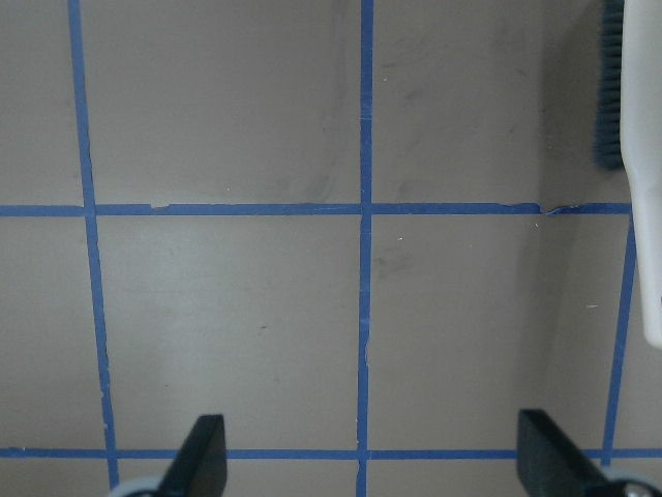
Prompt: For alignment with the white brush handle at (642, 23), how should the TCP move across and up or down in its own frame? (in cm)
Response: 21.1 centimeters right; 20.4 centimeters up

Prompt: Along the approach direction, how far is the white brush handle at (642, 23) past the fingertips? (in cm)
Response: 20.1 centimeters

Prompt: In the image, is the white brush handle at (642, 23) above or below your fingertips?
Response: above

